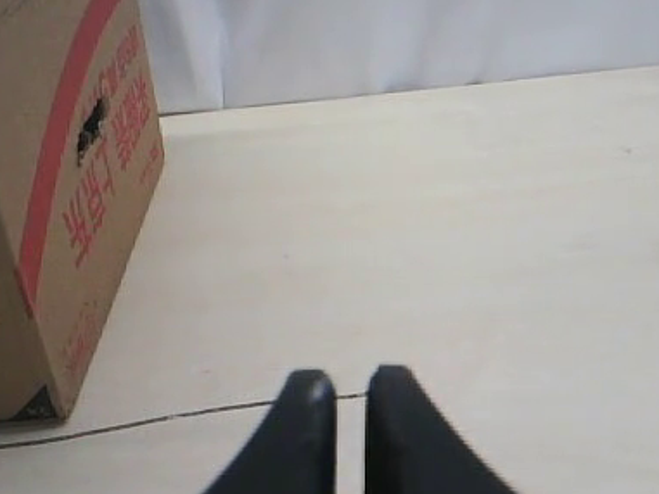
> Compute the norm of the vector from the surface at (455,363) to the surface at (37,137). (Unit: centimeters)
I get 22.0 centimeters.
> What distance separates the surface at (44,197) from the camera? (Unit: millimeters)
Its depth is about 381 millimeters.
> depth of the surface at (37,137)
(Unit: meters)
Roughly 0.374 meters from the viewpoint.
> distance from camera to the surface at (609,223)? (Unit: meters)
0.505 meters or so.
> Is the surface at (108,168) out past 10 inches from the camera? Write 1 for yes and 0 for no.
1
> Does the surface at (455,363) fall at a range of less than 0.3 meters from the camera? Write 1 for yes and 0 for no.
0
